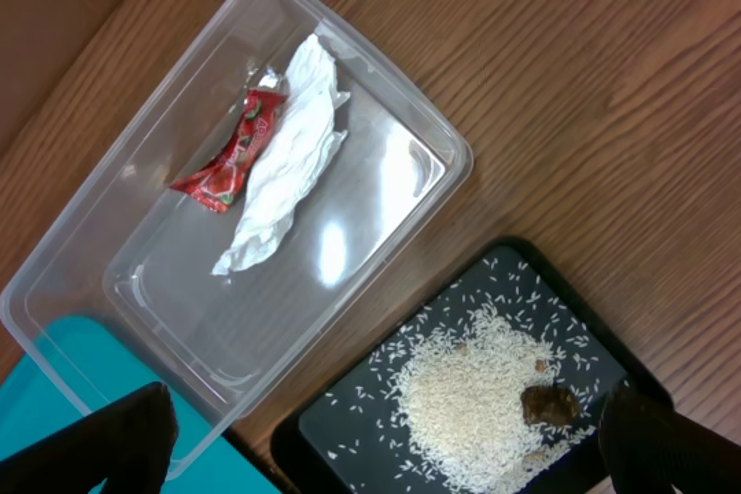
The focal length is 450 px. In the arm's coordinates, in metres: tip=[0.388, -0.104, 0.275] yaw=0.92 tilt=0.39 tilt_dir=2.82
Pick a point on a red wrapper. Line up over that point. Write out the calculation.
Red wrapper: at (214, 185)
Going straight down, the gripper lands at: (431, 265)
Error right in the image ≈ -0.181 m
Error up in the image ≈ 0.066 m
Image right, in the arm's axes = (cos(yaw), sin(yaw)) = (cos(0.92), sin(0.92)) = (0.606, 0.796)
Image up, in the arm's axes = (-sin(yaw), cos(yaw)) = (-0.796, 0.606)
Move = error right × image right + error up × image up = -0.181 × (0.606, 0.796) + 0.066 × (-0.796, 0.606) = (-0.162, -0.104) m
Target = tip + move = (0.388, -0.104) + (-0.162, -0.104) = (0.226, -0.208) m
Distance to move = √((-0.162)² + (-0.104)²) = 0.193 m
Lined up before moving (within 0.02 m)? 0.193 ≥ 0.02, so no
